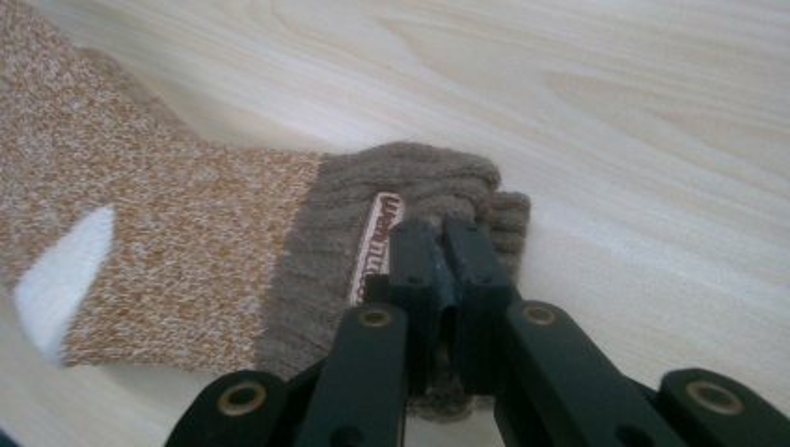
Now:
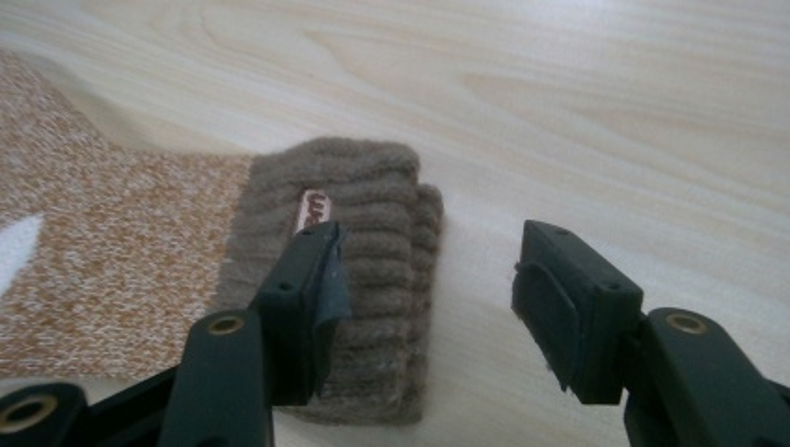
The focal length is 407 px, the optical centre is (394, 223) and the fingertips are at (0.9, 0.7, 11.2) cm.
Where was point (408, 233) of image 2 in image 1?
[489, 237]
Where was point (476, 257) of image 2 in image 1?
[556, 258]
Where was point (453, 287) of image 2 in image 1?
[535, 286]
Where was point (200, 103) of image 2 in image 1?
[275, 92]
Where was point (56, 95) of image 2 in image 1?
[119, 78]
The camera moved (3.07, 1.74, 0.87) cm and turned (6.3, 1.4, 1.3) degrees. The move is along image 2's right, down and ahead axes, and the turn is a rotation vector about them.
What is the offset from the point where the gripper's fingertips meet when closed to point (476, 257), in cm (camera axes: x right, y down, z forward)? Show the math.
Match in image 1: (556, 258)
Lens distortion: small
Without the rotation = (556, 258) rotated by (-6.3, -1.4, -1.3) degrees = (548, 300)
Shift in x = 548 - 476 = 72 px
Pixels from centre = 548 - 394 = 154 px
Depth = (focal length * move right - pixels from centre * move ahead) / shift = (407 * 3.07 - 154 * 0.87) / 72 = (1249.49 - 133.98) / 72 = 1115.51 / 72 = 15.5 cm
Right of the camera = (x - centre x) * depth / focal length = (476 - 394) * 15.5 / 407 = 3.1 cm
Down from the camera = (y - centre y) * depth / focal length = (257 - 223) * 15.5 / 407 = 1.3 cm
From the fingertips = (right, down, depth) - fingertips = (3.1, 1.3, 15.5) - (0.9, 0.7, 11.2) = (2.2, 0.6, 4.3) cm
Would the fingertips close on that exact spot? no
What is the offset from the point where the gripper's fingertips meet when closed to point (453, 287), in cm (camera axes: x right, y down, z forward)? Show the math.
Match in image 1: (535, 286)
Lens distortion: small
Without the rotation = (535, 286) rotated by (-6.3, -1.4, -1.3) degrees = (529, 329)
Shift in x = 529 - 453 = 76 px
Pixels from centre = 529 - 394 = 135 px
Depth = (focal length * move right - pixels from centre * move ahead) / shift = (407 * 3.07 - 135 * 0.87) / 76 = (1249.49 - 117.45) / 76 = 1132.04 / 76 = 14.9 cm
Right of the camera = (x - centre x) * depth / focal length = (453 - 394) * 14.9 / 407 = 2.2 cm
Down from the camera = (y - centre y) * depth / focal length = (287 - 223) * 14.9 / 407 = 2.3 cm
From the fingertips = (right, down, depth) - fingertips = (2.2, 2.3, 14.9) - (0.9, 0.7, 11.2) = (1.3, 1.6, 3.7) cm
Would the fingertips close on that exact spot? no
